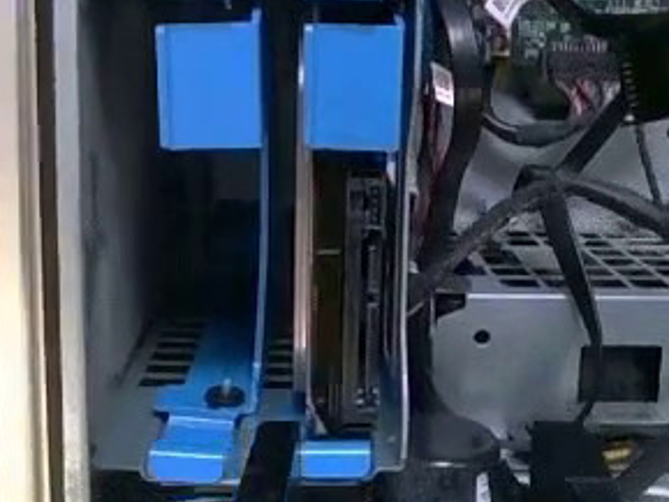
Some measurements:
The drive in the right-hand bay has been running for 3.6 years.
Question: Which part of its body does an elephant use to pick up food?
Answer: An elephant uses its trunk to pick up food.

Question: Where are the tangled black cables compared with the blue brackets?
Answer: To the right of them

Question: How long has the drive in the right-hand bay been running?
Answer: It has been running for 3.6 years.

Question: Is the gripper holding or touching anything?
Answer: No gripper can be clearly seen

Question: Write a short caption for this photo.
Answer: Inside of an open computer case

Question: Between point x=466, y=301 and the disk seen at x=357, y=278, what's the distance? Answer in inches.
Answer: 2.6

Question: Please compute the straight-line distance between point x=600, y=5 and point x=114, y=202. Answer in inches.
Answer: 7.4

